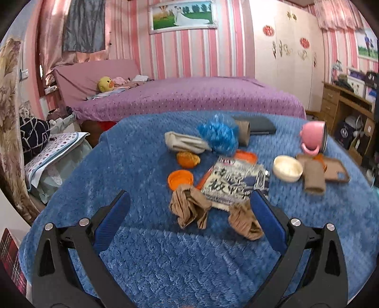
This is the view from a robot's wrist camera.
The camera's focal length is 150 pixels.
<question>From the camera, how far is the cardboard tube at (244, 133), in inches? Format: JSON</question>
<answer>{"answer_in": 11.3}</answer>
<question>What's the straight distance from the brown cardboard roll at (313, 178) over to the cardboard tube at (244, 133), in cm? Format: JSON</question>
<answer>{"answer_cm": 16.8}</answer>
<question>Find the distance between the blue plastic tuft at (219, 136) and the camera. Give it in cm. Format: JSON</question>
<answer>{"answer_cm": 25.4}</answer>
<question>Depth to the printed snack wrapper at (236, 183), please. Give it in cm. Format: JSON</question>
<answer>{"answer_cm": 21.1}</answer>
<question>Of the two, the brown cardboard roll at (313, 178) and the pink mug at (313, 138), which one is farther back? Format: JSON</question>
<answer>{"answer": "pink mug"}</answer>
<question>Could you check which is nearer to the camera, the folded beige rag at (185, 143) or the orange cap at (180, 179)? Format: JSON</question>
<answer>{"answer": "orange cap"}</answer>
